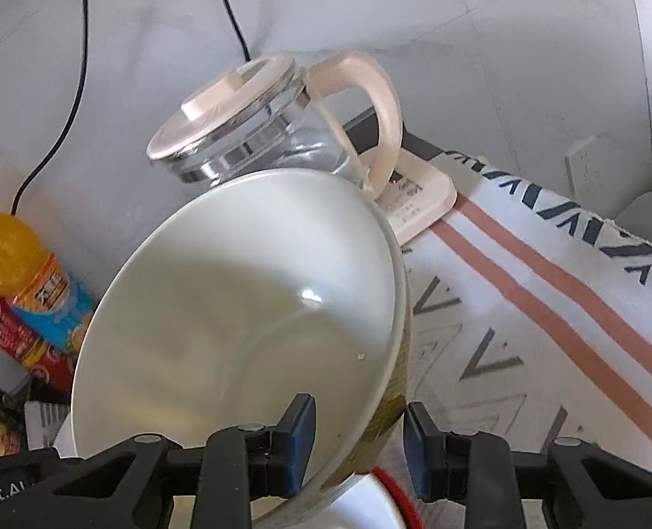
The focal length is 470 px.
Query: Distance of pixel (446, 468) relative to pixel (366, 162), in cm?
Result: 41.2
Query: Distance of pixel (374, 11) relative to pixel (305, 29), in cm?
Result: 9.2
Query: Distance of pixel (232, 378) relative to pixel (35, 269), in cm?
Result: 36.8
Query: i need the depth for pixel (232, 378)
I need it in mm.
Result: 199
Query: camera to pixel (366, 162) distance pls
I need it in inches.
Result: 18.7
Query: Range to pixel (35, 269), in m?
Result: 0.442
